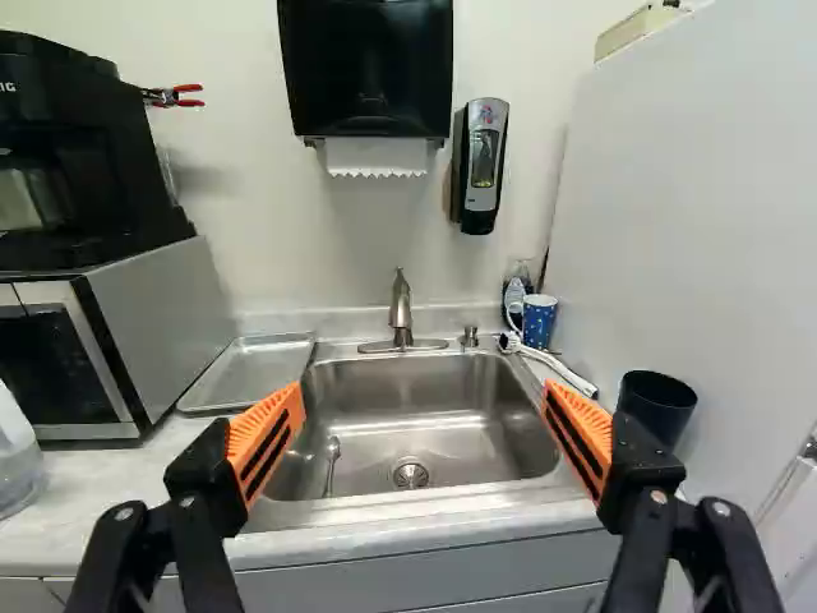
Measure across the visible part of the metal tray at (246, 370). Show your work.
True size ≈ 36.8 cm
Endpoints: (177, 407), (313, 335)
Size in pixels = √((313 - 177)² + (407 - 335)²) = 154 px
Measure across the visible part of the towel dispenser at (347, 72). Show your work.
True size ≈ 28.5 cm
Endpoints: (285, 72), (451, 72)
Size in pixels = 451 - 285 = 166 px
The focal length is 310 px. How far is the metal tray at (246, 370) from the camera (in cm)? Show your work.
Depth = focal length × true size / size in pixels = 310 × 36.8 / 154 = 74.1 cm
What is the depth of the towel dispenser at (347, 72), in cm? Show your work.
Depth = focal length × true size / size in pixels = 310 × 28.5 / 166 = 53.2 cm
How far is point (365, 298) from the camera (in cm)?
92.9
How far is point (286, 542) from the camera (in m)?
0.406
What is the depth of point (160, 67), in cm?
65.9
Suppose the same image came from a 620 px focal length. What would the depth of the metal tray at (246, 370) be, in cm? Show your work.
Depth = focal length × true size / size in pixels = 620 × 36.8 / 154 = 148.2 cm
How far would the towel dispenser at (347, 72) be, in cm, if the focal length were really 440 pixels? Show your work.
Depth = focal length × true size / size in pixels = 440 × 28.5 / 166 = 75.5 cm
